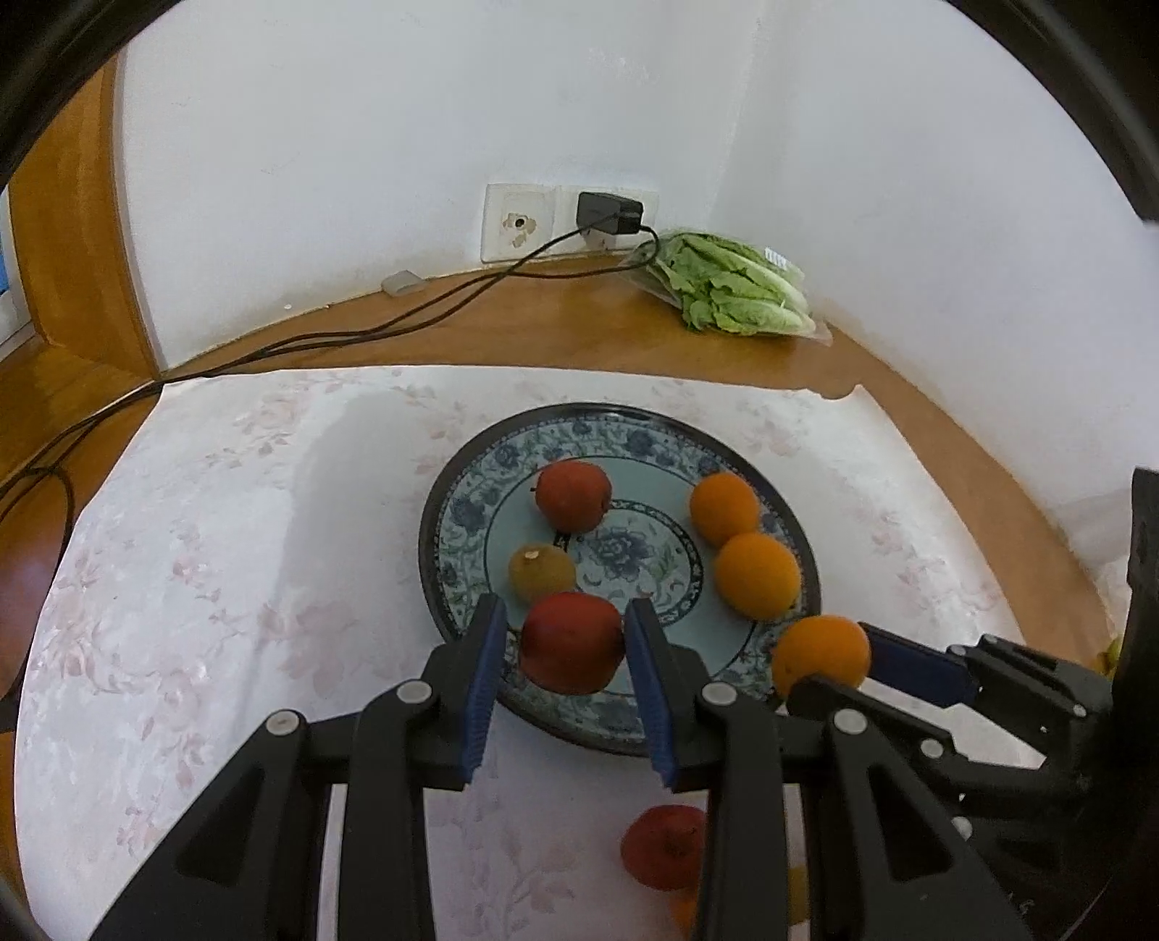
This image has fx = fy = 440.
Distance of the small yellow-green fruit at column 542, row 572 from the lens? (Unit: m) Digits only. 0.157
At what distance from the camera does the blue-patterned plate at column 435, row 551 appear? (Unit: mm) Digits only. 164
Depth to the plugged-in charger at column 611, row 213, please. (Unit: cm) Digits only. 40.3
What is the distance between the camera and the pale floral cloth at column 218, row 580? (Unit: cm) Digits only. 14.9
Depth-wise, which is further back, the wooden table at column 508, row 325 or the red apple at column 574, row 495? wooden table
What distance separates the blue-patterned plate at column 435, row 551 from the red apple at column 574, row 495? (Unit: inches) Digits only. 2.3
